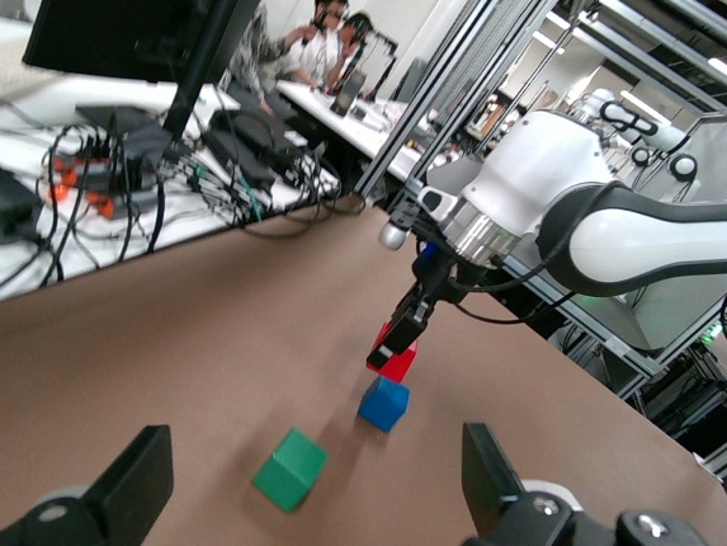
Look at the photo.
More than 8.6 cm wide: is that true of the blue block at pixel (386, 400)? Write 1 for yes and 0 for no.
0
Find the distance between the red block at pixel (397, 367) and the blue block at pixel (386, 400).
roughly 4.4 cm
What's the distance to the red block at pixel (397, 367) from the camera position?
roughly 63.5 cm
